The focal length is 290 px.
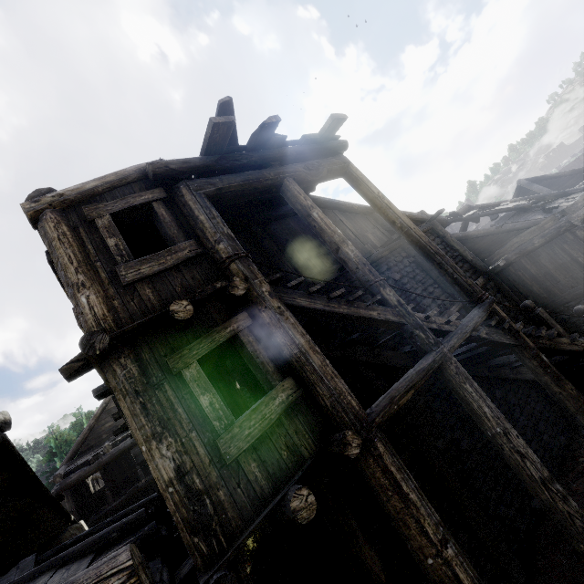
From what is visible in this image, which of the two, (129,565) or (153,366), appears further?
(153,366)

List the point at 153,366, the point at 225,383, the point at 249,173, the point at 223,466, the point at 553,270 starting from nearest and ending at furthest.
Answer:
the point at 223,466 < the point at 153,366 < the point at 249,173 < the point at 225,383 < the point at 553,270

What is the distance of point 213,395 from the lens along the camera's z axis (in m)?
3.83

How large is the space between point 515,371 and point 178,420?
31.5ft

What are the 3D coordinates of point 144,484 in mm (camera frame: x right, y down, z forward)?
(-7645, 9965, 15148)

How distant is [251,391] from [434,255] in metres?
5.29

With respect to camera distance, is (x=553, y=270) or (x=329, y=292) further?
(x=553, y=270)

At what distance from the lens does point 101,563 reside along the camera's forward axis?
8.29 ft

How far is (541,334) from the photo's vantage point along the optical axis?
6598mm

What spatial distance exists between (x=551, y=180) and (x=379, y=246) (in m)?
20.9

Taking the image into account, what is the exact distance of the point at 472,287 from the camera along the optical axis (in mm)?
6746

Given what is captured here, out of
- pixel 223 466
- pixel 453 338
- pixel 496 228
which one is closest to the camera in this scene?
pixel 223 466

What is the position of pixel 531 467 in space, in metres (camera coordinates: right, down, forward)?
(3.87, 2.84, 4.72)

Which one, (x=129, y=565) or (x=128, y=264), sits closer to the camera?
(x=129, y=565)

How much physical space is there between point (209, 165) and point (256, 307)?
306 centimetres

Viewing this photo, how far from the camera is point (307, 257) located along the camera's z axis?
28.1ft

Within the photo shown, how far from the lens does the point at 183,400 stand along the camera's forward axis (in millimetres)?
3756

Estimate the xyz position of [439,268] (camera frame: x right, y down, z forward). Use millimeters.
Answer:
(3537, -558, 7008)

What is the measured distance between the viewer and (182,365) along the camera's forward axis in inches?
153

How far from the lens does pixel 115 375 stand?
142 inches

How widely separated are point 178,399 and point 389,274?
7621 millimetres

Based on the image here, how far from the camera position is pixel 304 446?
13.0ft

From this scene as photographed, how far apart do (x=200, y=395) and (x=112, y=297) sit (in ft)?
6.17
